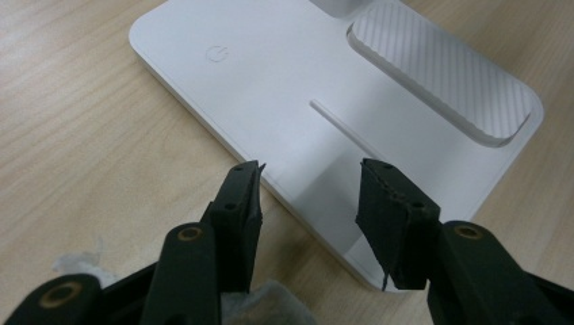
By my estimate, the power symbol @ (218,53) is 5.5 inches from the camera.
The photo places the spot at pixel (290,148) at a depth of 5.0 inches.
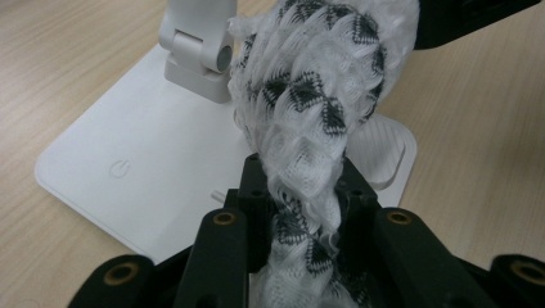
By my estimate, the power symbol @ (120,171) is 5.4 inches from the camera.
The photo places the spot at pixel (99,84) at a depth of 7.3 inches.
